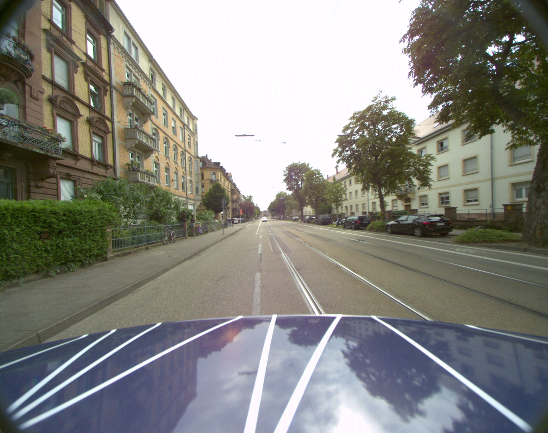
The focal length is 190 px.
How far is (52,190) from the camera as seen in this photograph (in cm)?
1092

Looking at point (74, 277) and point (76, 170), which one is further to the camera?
point (76, 170)

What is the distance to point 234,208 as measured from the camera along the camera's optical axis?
76493 millimetres

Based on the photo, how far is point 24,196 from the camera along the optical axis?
9.65 meters

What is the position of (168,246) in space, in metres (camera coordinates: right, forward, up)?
(-6.34, 11.47, -1.66)

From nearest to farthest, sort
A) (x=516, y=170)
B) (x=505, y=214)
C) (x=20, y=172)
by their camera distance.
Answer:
(x=20, y=172), (x=505, y=214), (x=516, y=170)

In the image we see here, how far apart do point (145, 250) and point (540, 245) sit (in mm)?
15966

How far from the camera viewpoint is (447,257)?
6.62m

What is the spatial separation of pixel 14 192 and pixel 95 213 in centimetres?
718

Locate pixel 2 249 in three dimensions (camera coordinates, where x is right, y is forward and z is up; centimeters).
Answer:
(-602, 426, -67)

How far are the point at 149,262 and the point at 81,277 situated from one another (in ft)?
6.50

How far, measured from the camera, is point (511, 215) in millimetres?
10995

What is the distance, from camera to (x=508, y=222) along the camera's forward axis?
36.6ft

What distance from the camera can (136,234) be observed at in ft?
36.8

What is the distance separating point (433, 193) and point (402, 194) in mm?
4867

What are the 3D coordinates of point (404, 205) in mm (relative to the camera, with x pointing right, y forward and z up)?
(18461, 27538, 1873)

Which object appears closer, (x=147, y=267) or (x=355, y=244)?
(x=147, y=267)

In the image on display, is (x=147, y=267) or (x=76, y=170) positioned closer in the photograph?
(x=147, y=267)

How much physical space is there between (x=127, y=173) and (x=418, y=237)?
22.8 m

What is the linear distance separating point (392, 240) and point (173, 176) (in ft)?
85.9

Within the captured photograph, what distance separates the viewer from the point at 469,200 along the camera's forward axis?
19.2m

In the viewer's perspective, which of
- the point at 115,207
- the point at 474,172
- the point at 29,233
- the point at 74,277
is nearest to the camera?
the point at 29,233

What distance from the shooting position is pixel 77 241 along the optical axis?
5.95 meters
